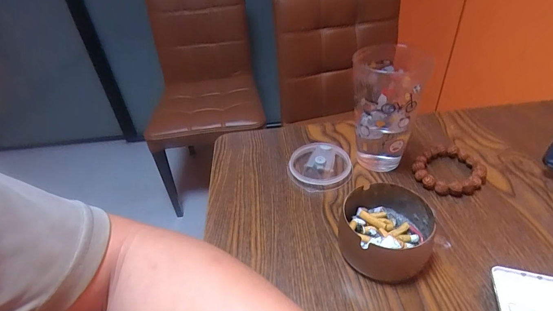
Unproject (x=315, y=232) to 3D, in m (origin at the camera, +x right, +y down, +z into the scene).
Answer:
(0.043, 0.085, 0.350)

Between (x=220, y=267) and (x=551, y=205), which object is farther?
(x=551, y=205)

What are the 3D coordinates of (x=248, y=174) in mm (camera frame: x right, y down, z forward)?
(-38, 25, 434)

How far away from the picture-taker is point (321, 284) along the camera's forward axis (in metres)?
0.301

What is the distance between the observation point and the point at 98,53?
1.606 metres

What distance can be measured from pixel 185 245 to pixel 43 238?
0.097m

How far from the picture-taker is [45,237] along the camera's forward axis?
0.222 m

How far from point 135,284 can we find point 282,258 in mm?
142

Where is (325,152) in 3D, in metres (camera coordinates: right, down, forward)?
(0.068, -0.004, 0.447)

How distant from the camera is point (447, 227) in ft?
1.125

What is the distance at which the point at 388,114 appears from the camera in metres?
0.377

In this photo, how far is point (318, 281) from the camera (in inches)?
11.94

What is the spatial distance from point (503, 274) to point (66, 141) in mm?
2445

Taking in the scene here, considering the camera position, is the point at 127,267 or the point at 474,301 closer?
the point at 127,267

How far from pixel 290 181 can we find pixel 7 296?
0.960ft

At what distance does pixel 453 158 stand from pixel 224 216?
315 millimetres

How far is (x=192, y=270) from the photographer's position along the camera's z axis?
0.238 metres

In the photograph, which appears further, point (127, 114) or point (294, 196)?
point (127, 114)

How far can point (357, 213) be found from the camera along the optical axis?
0.348 m

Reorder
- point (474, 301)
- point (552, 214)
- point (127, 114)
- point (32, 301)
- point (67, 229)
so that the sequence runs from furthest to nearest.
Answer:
point (127, 114) > point (552, 214) > point (474, 301) > point (67, 229) > point (32, 301)

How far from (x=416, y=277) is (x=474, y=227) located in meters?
0.100

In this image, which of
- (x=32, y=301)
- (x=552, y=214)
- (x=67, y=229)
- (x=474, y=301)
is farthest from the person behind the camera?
(x=552, y=214)

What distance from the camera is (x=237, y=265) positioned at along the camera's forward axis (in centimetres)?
25.5
